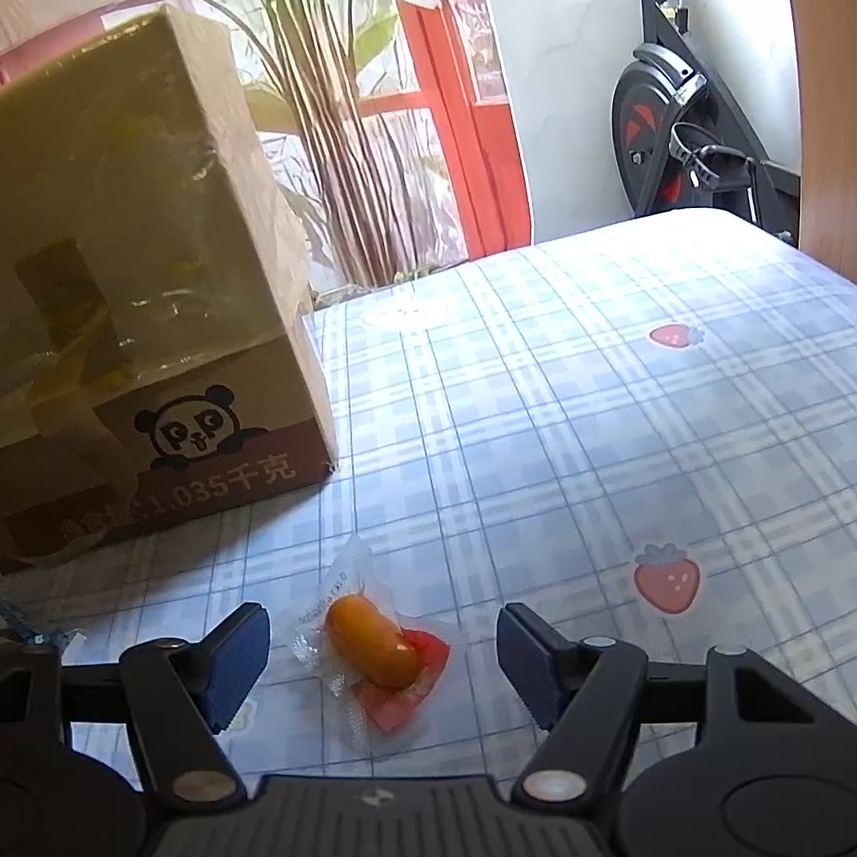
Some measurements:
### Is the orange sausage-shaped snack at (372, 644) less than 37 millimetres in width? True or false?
true

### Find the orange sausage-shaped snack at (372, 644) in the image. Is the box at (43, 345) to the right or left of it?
left

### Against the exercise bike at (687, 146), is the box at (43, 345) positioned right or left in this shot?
left

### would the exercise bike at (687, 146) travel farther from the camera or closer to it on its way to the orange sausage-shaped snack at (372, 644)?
closer

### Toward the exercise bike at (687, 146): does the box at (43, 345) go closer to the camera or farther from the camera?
farther

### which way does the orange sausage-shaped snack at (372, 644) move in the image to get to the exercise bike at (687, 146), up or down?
up

